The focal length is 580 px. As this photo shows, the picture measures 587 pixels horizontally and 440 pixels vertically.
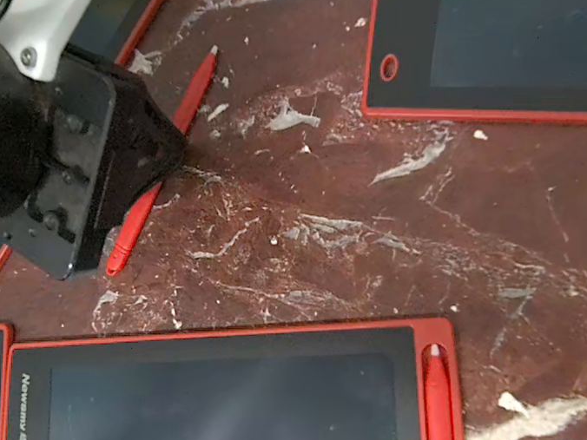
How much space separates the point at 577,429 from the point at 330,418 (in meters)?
0.09

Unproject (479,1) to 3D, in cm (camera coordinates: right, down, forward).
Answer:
(7.8, -8.4, 25.6)

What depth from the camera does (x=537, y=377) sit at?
0.718 ft

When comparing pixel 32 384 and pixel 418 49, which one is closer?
pixel 418 49

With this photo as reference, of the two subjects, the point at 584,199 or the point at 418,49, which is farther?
the point at 418,49

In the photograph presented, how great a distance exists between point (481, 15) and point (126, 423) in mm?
230

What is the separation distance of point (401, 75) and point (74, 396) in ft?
0.68

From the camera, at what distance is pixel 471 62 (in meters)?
0.25

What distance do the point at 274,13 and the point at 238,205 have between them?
90mm

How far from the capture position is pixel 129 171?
0.20 metres

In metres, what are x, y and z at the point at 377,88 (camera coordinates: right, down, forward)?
(0.036, -0.052, 0.262)

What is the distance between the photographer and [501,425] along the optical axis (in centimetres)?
21.9

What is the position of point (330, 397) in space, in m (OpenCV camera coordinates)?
(0.015, 0.069, 0.239)

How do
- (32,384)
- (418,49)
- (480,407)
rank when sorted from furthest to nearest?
(32,384) > (418,49) > (480,407)

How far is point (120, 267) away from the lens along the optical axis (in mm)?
289

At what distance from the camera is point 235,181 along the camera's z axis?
0.28 meters

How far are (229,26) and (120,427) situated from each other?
0.624ft

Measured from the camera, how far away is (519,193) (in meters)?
0.24

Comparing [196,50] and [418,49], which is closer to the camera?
[418,49]

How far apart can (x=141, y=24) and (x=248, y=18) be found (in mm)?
60

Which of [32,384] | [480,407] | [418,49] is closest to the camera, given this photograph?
[480,407]

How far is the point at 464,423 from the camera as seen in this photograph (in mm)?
223

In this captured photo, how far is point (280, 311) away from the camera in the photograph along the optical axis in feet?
0.85
